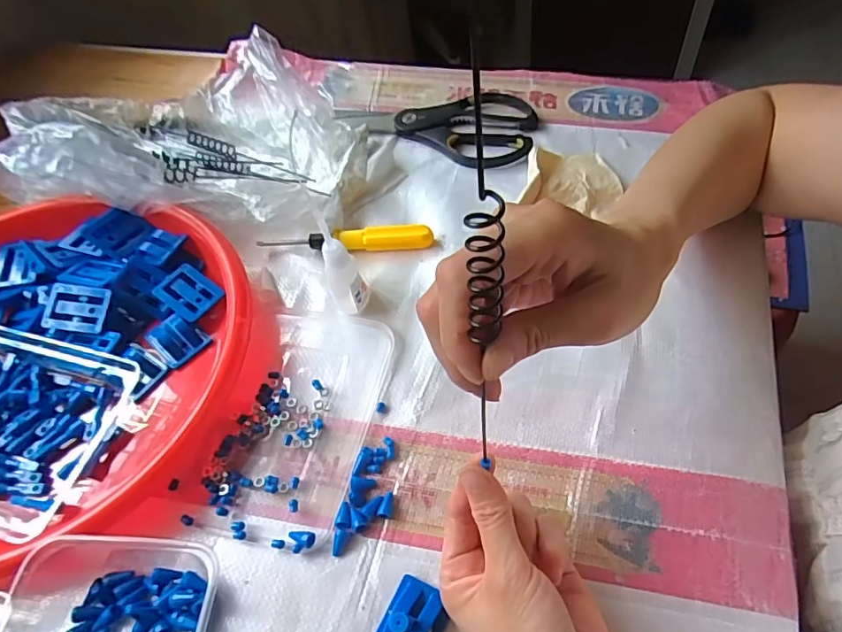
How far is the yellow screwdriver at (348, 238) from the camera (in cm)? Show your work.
Edge pixels: (257, 244), (435, 236)
Physical span parallel to the image plane ~ 14.7 cm
Apparent span = sqrt((435 - 257)**2 + (244 - 236)**2) = 178 px
Focal length ~ 520 px
Depth = focal length * physical span / apparent span = 520 * 14.7 / 178 = 42.9 cm
